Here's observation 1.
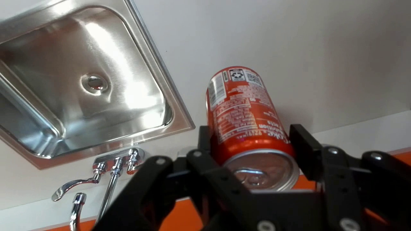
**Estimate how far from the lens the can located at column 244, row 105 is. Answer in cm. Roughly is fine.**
The depth of the can located at column 244, row 105 is 16 cm.

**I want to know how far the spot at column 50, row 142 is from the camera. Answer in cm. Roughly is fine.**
The camera's distance to the spot at column 50, row 142 comes out to 68 cm.

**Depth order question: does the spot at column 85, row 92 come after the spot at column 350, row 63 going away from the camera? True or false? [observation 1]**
true

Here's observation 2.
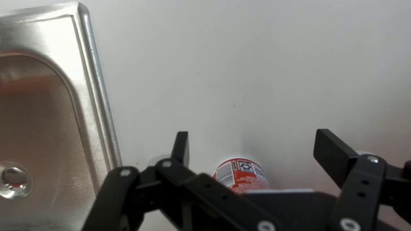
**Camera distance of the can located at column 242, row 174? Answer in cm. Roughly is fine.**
The depth of the can located at column 242, row 174 is 21 cm.

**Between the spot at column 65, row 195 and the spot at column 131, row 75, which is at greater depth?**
Between the spot at column 65, row 195 and the spot at column 131, row 75, the one lying at greater depth is the spot at column 65, row 195.

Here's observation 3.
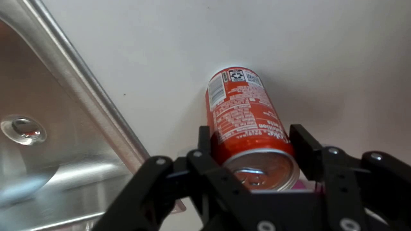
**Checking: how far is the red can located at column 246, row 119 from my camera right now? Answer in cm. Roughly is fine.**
From the lens, the red can located at column 246, row 119 is about 15 cm away.

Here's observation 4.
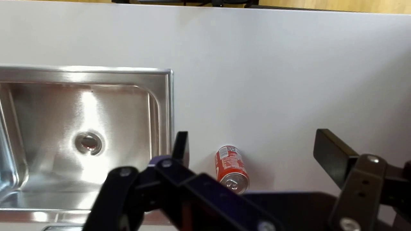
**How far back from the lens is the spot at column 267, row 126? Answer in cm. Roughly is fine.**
From the lens, the spot at column 267, row 126 is about 49 cm away.

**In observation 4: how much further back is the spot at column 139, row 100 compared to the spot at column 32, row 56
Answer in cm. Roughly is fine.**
Subtracting the depth of the spot at column 32, row 56 from that of the spot at column 139, row 100 gives 12 cm.

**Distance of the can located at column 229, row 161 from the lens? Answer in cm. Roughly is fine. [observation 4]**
The can located at column 229, row 161 lies at roughly 44 cm from the camera.

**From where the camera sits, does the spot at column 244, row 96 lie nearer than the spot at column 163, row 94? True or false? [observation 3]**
true

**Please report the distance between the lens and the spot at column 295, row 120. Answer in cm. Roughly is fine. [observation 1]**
Measured from the camera, the spot at column 295, row 120 is 60 cm away.

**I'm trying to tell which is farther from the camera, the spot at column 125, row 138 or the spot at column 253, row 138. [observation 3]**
Seen from the camera, of the spot at column 125, row 138 and the spot at column 253, row 138 the further one is the spot at column 125, row 138.

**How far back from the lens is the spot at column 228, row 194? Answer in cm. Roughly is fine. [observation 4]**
The spot at column 228, row 194 is at a depth of 8 cm.

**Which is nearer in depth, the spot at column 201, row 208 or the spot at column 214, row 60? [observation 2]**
Weighing the spot at column 201, row 208 against the spot at column 214, row 60 for camera distance, the nearer is the spot at column 201, row 208.

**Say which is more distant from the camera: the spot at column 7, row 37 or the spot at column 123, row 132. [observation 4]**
Of the pair the spot at column 7, row 37 and the spot at column 123, row 132, the one farther out is the spot at column 123, row 132.

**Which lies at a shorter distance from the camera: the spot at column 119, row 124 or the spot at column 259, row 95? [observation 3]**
Comparing the spot at column 119, row 124 and the spot at column 259, row 95, the smaller distance from the camera belongs to the spot at column 259, row 95.

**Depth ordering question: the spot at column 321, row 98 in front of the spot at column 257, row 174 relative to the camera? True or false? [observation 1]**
false

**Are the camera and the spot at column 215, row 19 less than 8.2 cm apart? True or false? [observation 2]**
false

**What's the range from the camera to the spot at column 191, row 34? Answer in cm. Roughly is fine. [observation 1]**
As far as I can tell, the spot at column 191, row 34 is 45 cm from the camera.

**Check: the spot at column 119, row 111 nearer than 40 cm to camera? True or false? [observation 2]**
true

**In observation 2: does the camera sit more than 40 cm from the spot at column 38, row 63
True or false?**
false

